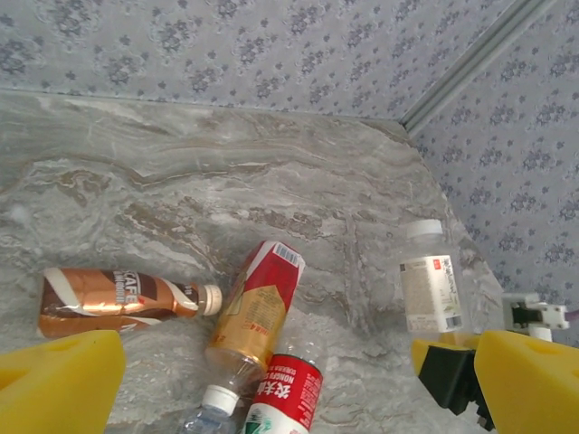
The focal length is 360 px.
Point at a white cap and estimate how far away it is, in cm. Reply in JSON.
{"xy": [218, 397], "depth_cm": 31.6}
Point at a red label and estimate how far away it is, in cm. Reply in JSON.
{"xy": [290, 388], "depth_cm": 33.4}
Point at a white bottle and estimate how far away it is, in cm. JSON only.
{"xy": [435, 302], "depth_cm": 37.3}
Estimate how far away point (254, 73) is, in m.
0.569
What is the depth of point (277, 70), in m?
0.584
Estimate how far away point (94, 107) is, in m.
0.465
